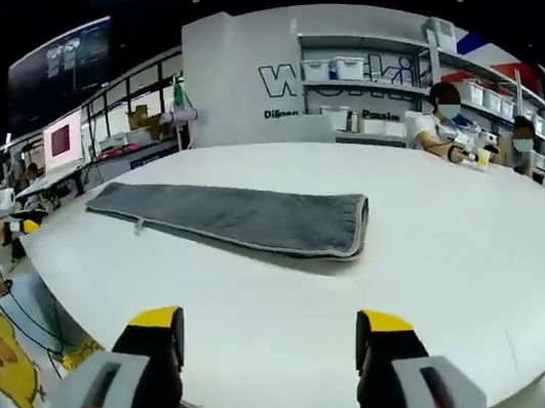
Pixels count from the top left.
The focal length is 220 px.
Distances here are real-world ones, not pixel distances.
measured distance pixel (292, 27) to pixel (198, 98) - 164.1 cm
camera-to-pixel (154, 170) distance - 85.4 cm
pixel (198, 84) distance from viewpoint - 258.5 cm
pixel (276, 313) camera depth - 18.8 cm
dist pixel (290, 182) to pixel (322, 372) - 45.1 cm
